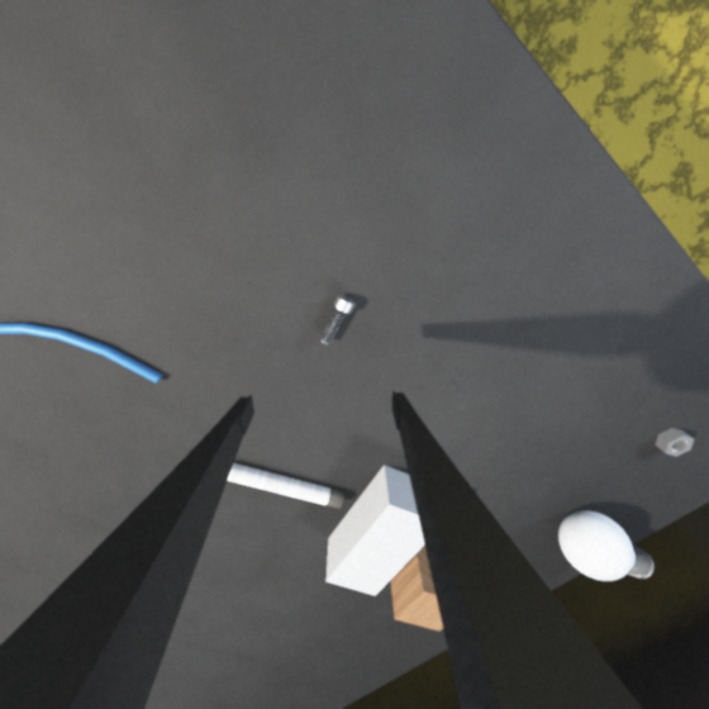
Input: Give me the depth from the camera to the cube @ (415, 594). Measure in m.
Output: 0.285
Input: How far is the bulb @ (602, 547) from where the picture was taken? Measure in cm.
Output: 26.7
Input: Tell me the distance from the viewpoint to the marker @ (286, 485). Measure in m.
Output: 0.273
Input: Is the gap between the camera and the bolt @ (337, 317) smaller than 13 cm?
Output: no
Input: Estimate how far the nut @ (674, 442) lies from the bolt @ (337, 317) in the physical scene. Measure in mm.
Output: 286
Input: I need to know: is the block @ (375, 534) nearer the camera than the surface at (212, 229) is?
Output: no
